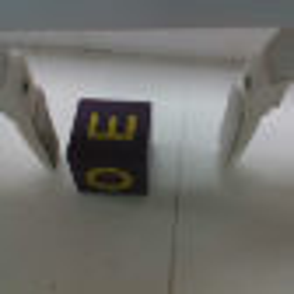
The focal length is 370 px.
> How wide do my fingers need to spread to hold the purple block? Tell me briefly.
I'd say 3.3 cm.
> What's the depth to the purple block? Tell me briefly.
The depth is 15.4 cm.
